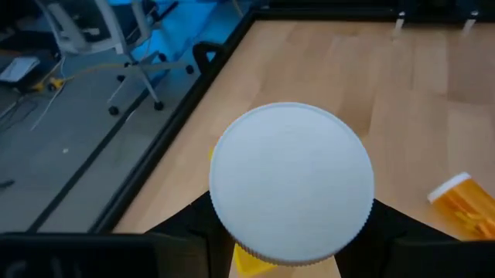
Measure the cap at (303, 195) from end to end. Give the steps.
True size ≈ 4.5 cm
Edge pixels: (238, 118), (344, 245)
Apparent size = √((344 − 238)² + (245 − 118)²) = 165 px
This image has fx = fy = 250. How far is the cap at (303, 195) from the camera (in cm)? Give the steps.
Distance = focal length × true size ÷ apparent size = 250 × 4.5 ÷ 165 = 6.8 cm
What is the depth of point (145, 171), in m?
0.371
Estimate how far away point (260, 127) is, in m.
0.074
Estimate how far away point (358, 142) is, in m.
0.071
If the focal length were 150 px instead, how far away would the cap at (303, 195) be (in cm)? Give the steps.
Distance = focal length × true size ÷ apparent size = 150 × 4.5 ÷ 165 = 4.1 cm
